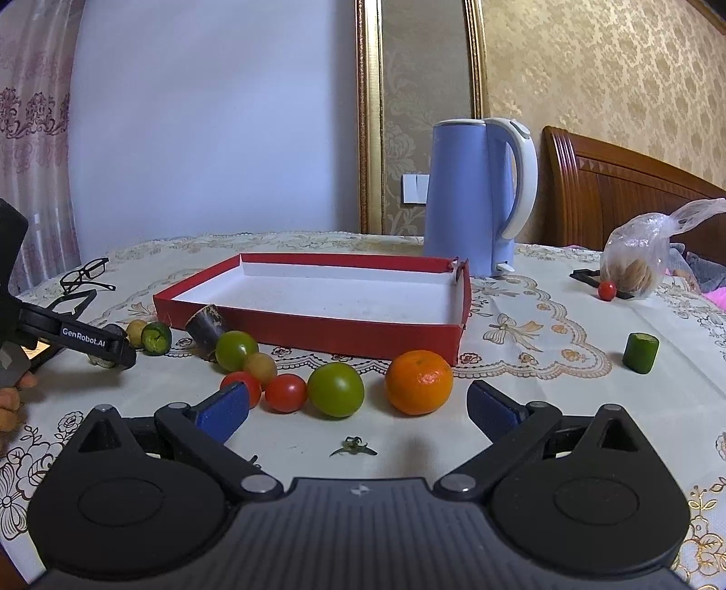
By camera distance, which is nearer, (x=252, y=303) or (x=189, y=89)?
(x=252, y=303)

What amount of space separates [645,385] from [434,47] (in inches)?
42.39

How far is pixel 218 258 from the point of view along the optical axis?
60.0 cm

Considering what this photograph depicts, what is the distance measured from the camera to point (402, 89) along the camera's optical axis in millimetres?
882

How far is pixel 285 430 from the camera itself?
7.56 inches

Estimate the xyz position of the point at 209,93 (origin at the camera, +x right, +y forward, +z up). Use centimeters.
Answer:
(-52.1, 93.3, 73.0)

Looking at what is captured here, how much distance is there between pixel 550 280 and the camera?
0.455 m

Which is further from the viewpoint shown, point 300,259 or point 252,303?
point 300,259

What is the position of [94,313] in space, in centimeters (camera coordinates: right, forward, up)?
(-37.0, 36.9, -1.5)

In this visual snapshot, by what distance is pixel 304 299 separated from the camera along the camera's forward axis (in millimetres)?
393

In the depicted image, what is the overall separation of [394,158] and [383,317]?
0.764m

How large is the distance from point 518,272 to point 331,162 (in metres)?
0.770

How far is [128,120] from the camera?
36.76 inches

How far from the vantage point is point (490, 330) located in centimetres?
31.1

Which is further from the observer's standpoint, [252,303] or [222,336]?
[252,303]

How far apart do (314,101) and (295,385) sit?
104.8cm

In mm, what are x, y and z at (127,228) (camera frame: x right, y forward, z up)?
(-905, 1082, 294)

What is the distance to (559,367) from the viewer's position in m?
0.244

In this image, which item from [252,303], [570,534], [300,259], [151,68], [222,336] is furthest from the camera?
[151,68]

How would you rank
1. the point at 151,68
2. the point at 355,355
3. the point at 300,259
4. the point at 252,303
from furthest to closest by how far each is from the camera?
1. the point at 151,68
2. the point at 300,259
3. the point at 252,303
4. the point at 355,355

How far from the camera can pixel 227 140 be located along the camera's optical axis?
1.002 metres

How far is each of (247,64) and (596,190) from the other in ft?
4.217

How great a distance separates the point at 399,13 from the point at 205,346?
3.697 feet
